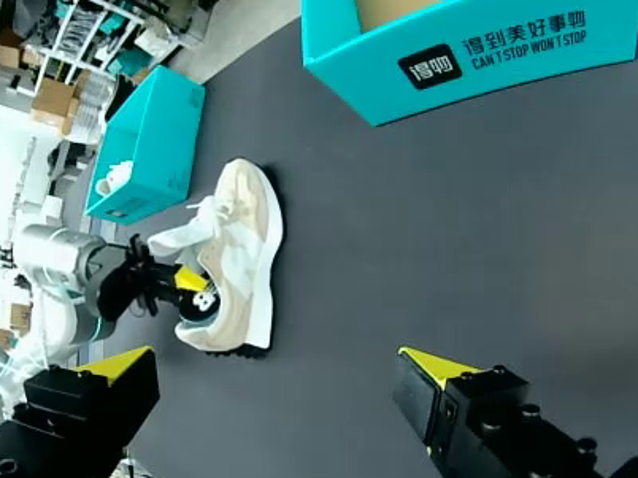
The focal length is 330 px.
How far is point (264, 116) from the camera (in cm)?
56.5
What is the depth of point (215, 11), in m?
2.909
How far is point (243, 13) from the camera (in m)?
2.454
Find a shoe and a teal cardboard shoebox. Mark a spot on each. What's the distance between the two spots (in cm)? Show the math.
Shoe: pixel (232, 237), depth ≈ 43.6 cm
Teal cardboard shoebox: pixel (434, 7), depth ≈ 21.0 cm
Difference in the image plane ≈ 27.3 cm
Depth difference = 43.6 − 21.0 = 22.6 cm
Straight-line distance = √(difference in the image plane² + depth difference²) = √(27.3² + 22.6²) = 35.4 cm
